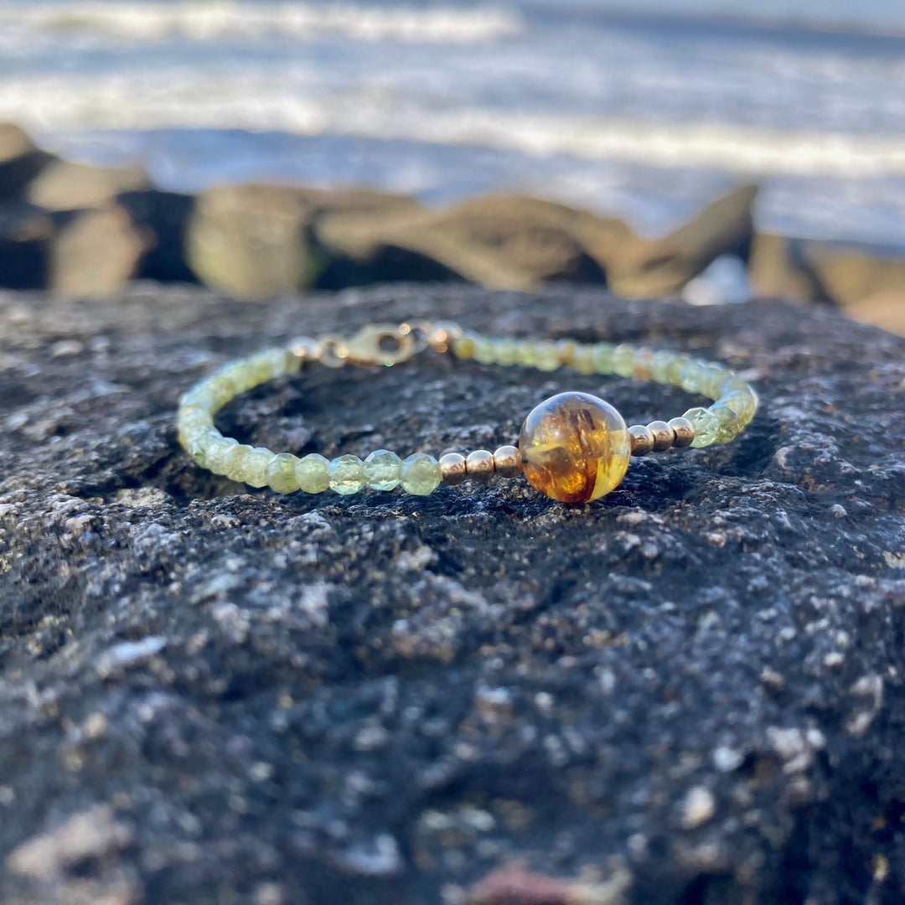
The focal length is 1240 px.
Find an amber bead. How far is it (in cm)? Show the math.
Pixel: (575, 447)
Edges: (521, 434), (628, 461)
Size in the image = √((628 - 521)² + (461 - 434)²) = 110 px
Real size ≈ 1.1 cm
Depth = focal length · real size / size in the image = 1240 · 1.1 / 110 = 12.4 cm
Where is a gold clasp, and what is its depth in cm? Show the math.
Pixel: (380, 345)
Edges: (337, 351), (414, 340)
Size in the image = √((414 - 337)² + (351 - 340)²) = 78 px
Real size ≈ 1.0 cm
Depth = focal length · real size / size in the image = 1240 · 1.0 / 78 = 15.9 cm
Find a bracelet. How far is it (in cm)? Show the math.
Pixel: (547, 436)
Edges: (177, 421), (756, 408)
Size in the image = √((756 - 177)² + (421 - 408)²) = 579 px
Real size ≈ 6.3 cm
Depth = focal length · real size / size in the image = 1240 · 6.3 / 579 = 13.5 cm
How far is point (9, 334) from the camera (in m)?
0.17
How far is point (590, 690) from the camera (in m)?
0.11
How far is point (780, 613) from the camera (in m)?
0.12
